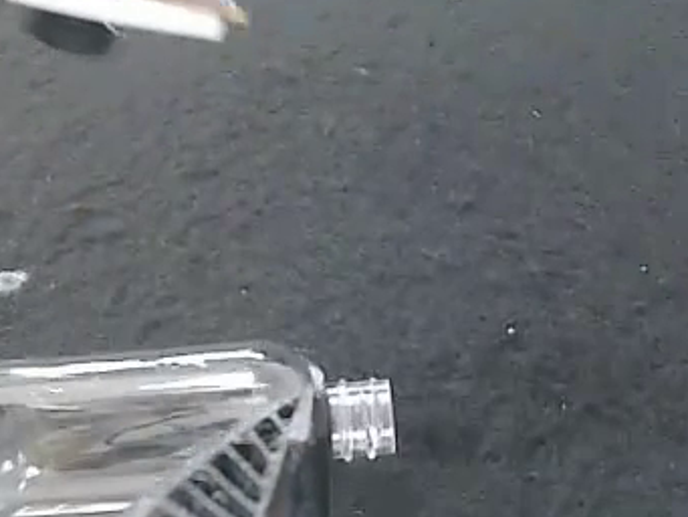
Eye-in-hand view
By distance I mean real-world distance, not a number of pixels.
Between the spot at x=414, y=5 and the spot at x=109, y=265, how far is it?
~0.151 m
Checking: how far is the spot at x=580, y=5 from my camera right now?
That's 0.335 m.
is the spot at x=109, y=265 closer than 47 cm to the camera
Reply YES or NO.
YES
